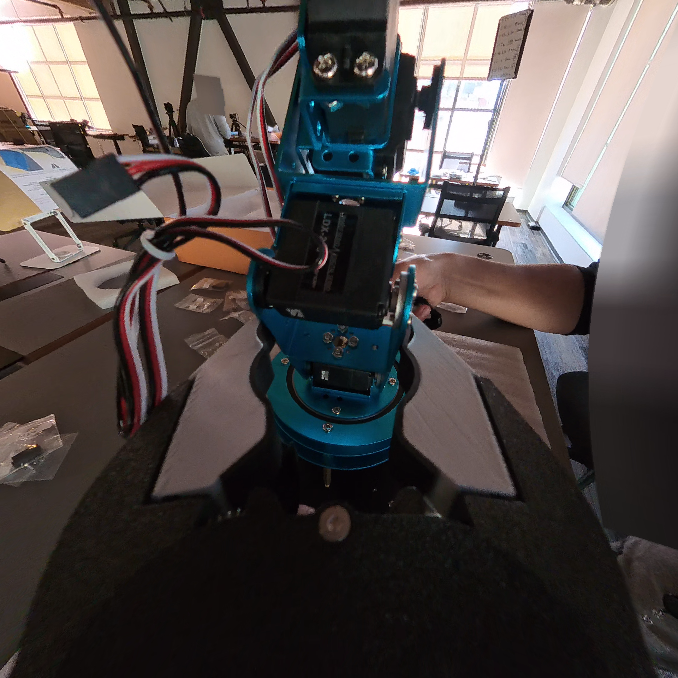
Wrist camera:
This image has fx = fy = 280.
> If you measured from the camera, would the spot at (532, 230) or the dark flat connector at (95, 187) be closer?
The dark flat connector at (95, 187) is nearer.
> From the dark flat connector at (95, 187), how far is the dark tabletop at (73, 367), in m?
Around 0.358 m.
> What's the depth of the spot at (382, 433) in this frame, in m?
I'd say 0.172 m.
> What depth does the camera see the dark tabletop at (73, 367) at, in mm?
Its depth is about 330 mm.
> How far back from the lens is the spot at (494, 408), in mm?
80 mm or so.
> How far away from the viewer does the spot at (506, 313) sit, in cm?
The camera is 39.4 cm from the spot at (506, 313).
